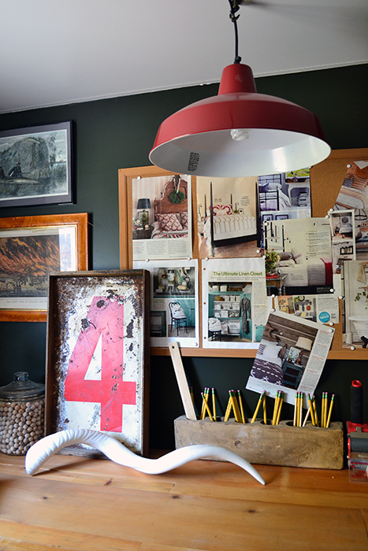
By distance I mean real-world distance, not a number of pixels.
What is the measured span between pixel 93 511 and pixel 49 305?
3.00 ft

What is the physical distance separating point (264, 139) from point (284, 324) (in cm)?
96

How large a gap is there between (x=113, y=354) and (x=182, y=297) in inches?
15.6

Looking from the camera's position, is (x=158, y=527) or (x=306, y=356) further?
(x=306, y=356)

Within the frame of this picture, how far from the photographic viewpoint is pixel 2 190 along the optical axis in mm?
2197

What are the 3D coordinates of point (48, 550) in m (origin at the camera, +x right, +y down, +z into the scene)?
(-0.37, 0.76, 1.18)

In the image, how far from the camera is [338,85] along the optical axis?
1.79 m

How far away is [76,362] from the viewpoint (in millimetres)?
1941

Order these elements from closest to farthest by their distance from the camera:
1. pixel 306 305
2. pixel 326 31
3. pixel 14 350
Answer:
pixel 326 31 < pixel 306 305 < pixel 14 350

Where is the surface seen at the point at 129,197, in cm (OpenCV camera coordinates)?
(-25, -37, 200)

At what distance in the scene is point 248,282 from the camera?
6.08 ft

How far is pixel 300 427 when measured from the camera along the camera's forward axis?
167cm

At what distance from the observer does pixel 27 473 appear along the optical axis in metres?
1.67

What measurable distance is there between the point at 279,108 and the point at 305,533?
1.15 meters

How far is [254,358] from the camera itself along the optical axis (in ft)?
6.08

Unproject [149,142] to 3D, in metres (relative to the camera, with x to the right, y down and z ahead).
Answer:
(-0.16, -0.62, 1.99)

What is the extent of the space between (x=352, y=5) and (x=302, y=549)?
1636 millimetres

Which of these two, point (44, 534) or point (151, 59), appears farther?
point (151, 59)

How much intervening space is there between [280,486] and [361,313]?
74 centimetres

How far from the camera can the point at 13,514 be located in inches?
54.2

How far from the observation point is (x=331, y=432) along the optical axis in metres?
1.63

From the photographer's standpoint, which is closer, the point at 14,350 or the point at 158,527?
the point at 158,527

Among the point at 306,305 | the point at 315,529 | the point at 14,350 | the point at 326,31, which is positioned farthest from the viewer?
the point at 14,350
